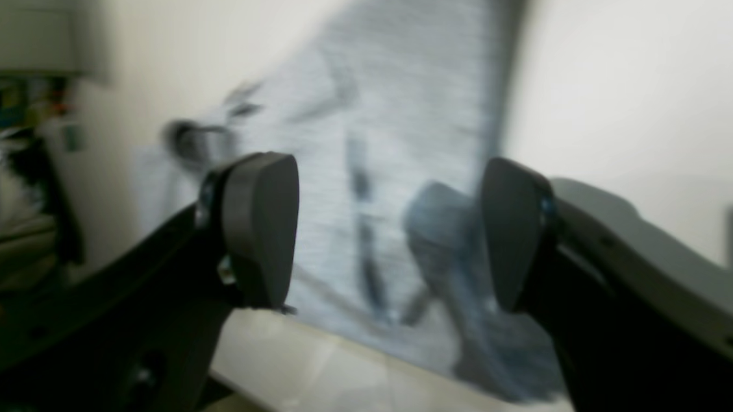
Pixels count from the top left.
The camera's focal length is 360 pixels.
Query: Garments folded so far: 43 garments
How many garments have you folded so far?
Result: 43 garments
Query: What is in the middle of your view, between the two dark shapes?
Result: A piece of grey-blue fabric
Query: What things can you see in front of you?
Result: Crumpled grey-blue cloth, pale surface, black gripper fingers
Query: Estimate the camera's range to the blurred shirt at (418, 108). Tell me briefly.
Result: Estimated at 7.0 inches.
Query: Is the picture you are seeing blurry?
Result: Yes, it is.
